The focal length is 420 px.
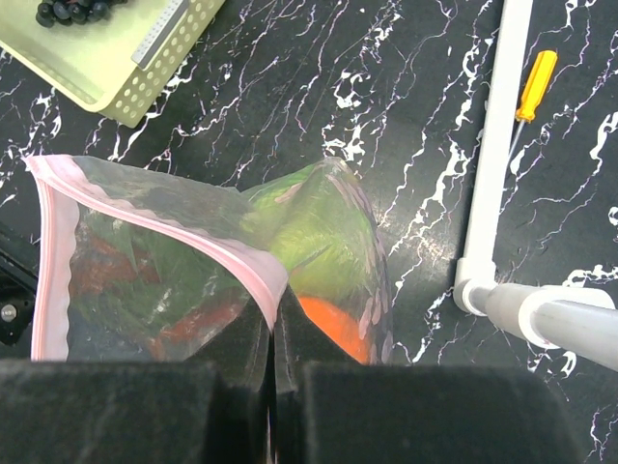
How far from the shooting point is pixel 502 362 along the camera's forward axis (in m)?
0.413

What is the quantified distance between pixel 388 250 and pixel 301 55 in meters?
0.231

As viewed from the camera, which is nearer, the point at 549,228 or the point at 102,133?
the point at 549,228

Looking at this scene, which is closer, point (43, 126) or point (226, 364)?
point (226, 364)

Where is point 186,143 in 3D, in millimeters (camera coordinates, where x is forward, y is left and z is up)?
(463, 138, 99)

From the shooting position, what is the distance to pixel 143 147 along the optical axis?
468 mm

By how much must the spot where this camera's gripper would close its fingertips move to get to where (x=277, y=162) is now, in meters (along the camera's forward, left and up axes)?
(0.303, 0.021, 0.095)

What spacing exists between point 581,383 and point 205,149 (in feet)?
1.445

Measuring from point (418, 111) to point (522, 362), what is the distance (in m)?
0.266

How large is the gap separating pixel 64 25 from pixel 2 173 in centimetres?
19.6

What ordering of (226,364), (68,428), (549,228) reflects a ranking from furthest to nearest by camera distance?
1. (549,228)
2. (226,364)
3. (68,428)

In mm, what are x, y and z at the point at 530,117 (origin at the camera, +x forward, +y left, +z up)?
(417, -212, 110)

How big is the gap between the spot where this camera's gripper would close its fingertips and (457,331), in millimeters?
322

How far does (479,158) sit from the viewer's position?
432 millimetres

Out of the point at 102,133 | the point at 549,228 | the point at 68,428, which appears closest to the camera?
the point at 68,428

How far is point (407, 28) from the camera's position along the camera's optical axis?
0.450m

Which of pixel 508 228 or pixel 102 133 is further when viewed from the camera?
pixel 102 133

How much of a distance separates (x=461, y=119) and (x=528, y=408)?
1.458ft

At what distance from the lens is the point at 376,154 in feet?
1.450

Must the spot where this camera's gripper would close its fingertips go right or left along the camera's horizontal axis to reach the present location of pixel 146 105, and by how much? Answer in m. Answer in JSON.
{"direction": "left", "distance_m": 0.171}

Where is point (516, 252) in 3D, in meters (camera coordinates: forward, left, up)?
(0.420, -0.200, -0.020)

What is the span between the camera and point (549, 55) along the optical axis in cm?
41.5

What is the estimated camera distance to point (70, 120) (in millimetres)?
480

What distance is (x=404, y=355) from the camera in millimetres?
422

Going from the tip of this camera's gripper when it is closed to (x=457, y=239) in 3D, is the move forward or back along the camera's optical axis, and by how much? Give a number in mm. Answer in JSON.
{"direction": "forward", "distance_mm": 279}

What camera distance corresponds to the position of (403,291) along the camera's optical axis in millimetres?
427

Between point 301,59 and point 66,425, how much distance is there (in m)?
0.474
